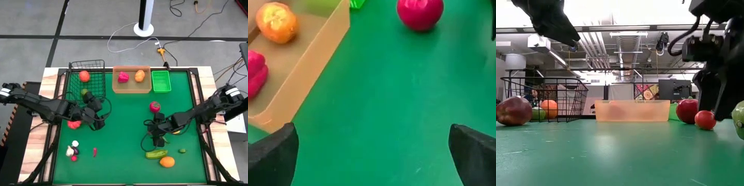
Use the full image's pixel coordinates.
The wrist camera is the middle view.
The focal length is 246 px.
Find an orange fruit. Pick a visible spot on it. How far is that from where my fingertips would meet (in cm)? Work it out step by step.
Where the fingertips would meet: pixel (375, 134), depth ≈ 11.0 cm
Orange fruit: pixel (277, 21), depth ≈ 39.9 cm
Forward = object depth − fingertip depth = 39.9 − 11.0 = 28.9 cm
Right of the fingertips ≈ -13.4 cm
Down from the fingertips ≈ -13.3 cm
Straight-line distance = √(forward² + right² + down²) = √(28.9² + (-13.4)² + (-13.3)²) = 34.5 cm
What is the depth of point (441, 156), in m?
0.28
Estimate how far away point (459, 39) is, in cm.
37.6
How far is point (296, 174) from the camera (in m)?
0.30
